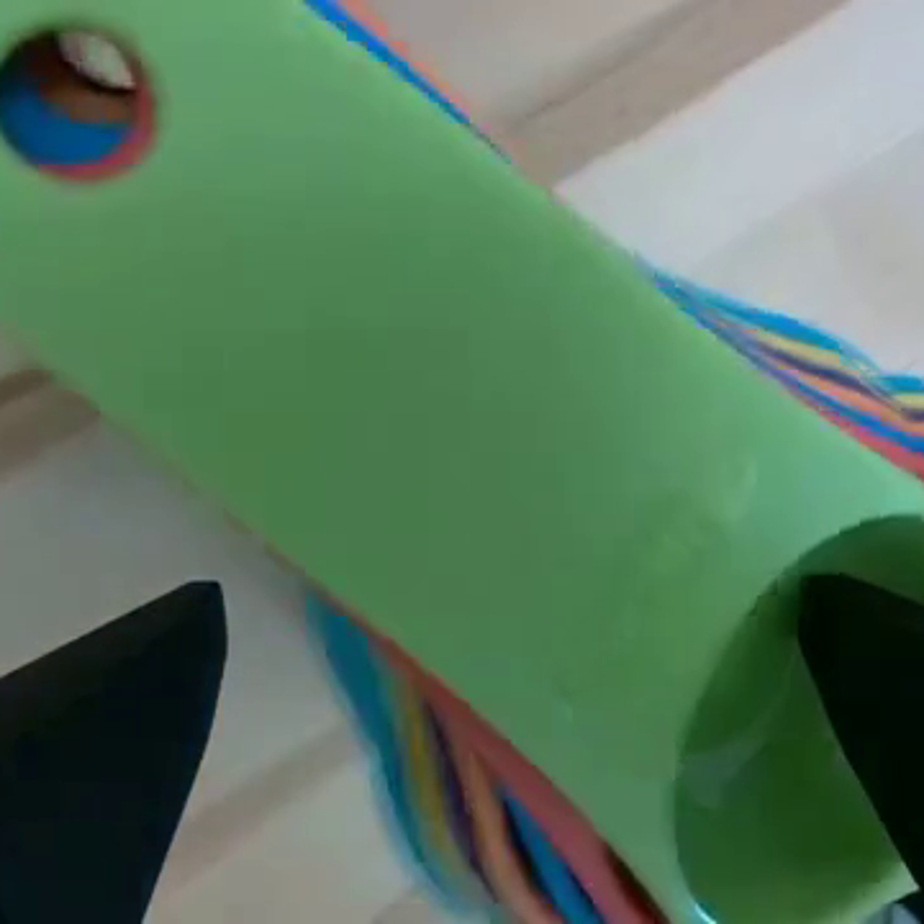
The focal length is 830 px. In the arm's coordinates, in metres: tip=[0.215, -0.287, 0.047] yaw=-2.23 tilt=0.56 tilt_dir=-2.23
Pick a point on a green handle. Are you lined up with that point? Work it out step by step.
Green handle: pixel (376, 440)
Going straight down, the gripper lands at: (383, 524)
Offset right in the picture ~ -0.030 m
Offset up in the picture ~ 0.035 m
Picture right, in the arm's axes = (cos(yaw), sin(yaw)) = (cos(-2.23), sin(-2.23)) = (-0.612, -0.790)
Picture up, in the arm's axes = (-sin(yaw), cos(yaw)) = (0.790, -0.612)
Move = offset right * picture right + offset up * picture up = -0.030 * (-0.612, -0.790) + 0.035 * (0.790, -0.612) = (0.046, 0.002) m
Goal = tip + move = (0.215, -0.287) + (0.046, 0.002) = (0.261, -0.285) m
Length of the move = sqrt(0.046**2 + 0.002**2) = 0.046 m
Lined up (within 0.02 m)? 0.046 >= 0.02, so no
